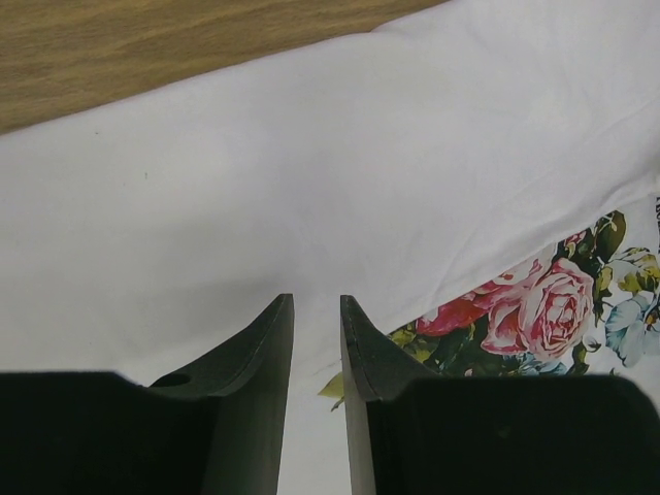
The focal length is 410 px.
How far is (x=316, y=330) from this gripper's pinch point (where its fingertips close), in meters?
0.043

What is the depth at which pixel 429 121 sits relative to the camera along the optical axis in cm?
18.1

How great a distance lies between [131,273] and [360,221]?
9.8 cm

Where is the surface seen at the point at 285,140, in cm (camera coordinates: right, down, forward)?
(-2.0, -4.6, 16.6)

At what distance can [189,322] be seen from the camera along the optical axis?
17.2cm

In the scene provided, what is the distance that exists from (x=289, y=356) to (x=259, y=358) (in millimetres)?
48

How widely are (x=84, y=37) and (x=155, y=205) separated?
62 millimetres

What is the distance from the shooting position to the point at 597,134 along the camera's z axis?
20.9 centimetres

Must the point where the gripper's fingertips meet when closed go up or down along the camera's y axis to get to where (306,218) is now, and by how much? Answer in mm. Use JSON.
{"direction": "up", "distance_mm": 34}

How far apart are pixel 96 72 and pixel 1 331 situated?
0.104 m

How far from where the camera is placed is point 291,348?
0.140 meters

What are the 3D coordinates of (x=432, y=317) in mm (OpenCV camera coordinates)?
(51, 33, 205)

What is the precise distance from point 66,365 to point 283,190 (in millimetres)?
114

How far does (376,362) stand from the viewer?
0.278ft

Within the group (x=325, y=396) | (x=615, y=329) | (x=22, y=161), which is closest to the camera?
(x=22, y=161)

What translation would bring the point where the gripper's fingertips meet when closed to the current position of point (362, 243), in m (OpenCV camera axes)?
(0.020, -0.023, 0.036)

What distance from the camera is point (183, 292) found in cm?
16.8

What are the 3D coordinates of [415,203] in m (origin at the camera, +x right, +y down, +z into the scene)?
(0.038, -0.023, 0.188)

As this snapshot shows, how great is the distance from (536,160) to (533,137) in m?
0.011

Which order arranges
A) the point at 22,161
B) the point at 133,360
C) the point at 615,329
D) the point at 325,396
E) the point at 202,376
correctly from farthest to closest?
the point at 615,329 > the point at 325,396 > the point at 133,360 > the point at 22,161 > the point at 202,376

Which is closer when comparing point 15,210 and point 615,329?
point 15,210

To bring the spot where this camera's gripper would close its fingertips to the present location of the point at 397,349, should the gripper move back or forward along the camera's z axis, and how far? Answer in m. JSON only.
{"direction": "back", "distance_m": 0.055}

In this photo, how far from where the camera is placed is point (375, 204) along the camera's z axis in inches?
7.19

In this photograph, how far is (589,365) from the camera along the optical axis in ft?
0.804

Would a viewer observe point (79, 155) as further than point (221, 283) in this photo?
No

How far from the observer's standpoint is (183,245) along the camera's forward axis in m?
0.164

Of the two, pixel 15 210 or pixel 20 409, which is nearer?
pixel 20 409
